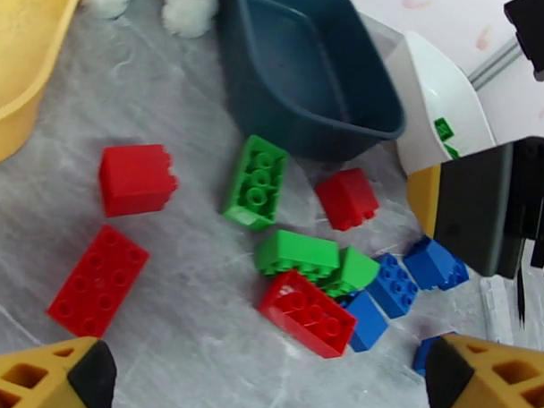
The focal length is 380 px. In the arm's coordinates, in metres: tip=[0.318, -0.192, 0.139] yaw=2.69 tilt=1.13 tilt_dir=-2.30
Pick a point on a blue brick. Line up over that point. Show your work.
Blue brick: pixel (370, 327)
Going straight down, the gripper lands at: (157, 370)
Gap right in the picture ≈ 0.153 m
Gap up in the picture ≈ 0.038 m
Picture right, in the arm's axes = (cos(yaw), sin(yaw)) = (cos(2.69), sin(2.69)) = (-0.900, 0.436)
Picture up, in the arm's axes = (-sin(yaw), cos(yaw)) = (-0.436, -0.900)
Move = gap right × picture right + gap up × picture up = 0.153 × (-0.900, 0.436) + 0.038 × (-0.436, -0.900) = (-0.154, 0.033) m
New position = tip + move = (0.318, -0.192) + (-0.154, 0.033) = (0.164, -0.159) m
Length of the move = √((-0.154)² + 0.033²) = 0.157 m
Lined up to begin with (within 0.02 m)? 0.157 ≥ 0.02, so no
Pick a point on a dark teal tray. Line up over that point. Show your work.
Dark teal tray: pixel (309, 84)
Going straight down, the gripper lands at: (157, 370)
Gap right in the picture ≈ 0.116 m
Gap up in the picture ≈ 0.279 m
Picture right, in the arm's axes = (cos(yaw), sin(yaw)) = (cos(2.69), sin(2.69)) = (-0.900, 0.436)
Picture up, in the arm's axes = (-sin(yaw), cos(yaw)) = (-0.436, -0.900)
Move = gap right × picture right + gap up × picture up = 0.116 × (-0.900, 0.436) + 0.279 × (-0.436, -0.900) = (-0.226, -0.201) m
New position = tip + move = (0.318, -0.192) + (-0.226, -0.201) = (0.092, -0.393) m
Length of the move = √((-0.226)² + (-0.201)²) = 0.302 m
Lined up to begin with (within 0.02 m)? 0.302 ≥ 0.02, so no
